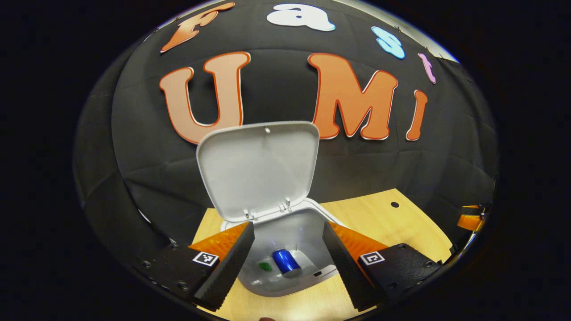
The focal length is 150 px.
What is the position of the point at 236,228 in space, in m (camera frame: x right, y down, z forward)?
(-0.050, 0.073, 0.129)

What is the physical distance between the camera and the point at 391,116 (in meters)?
0.425

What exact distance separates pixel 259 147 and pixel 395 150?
0.657 m

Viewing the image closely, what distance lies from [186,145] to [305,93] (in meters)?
0.430

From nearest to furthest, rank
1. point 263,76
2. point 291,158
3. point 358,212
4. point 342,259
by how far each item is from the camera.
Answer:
point 342,259
point 291,158
point 263,76
point 358,212

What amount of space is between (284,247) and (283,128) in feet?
1.345

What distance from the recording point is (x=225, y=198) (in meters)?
0.224

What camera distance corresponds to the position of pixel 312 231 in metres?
0.344

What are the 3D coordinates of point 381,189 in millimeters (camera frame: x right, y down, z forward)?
(583, 162, 711)

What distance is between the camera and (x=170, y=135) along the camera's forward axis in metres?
0.368

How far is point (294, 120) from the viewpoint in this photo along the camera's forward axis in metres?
0.398

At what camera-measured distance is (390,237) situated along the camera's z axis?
42.7 centimetres

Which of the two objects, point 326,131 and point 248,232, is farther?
point 326,131

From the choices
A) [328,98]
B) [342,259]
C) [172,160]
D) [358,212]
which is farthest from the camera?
[358,212]

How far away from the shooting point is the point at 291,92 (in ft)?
1.157

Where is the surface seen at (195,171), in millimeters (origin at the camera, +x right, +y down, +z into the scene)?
(-345, 25, 471)

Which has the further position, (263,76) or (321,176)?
(321,176)

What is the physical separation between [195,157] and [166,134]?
15.4 centimetres

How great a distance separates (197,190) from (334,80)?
701 millimetres

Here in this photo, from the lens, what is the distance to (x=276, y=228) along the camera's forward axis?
1.097 feet

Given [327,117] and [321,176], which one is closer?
[327,117]

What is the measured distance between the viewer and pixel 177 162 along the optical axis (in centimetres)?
42.7

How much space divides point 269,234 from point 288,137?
0.911 ft
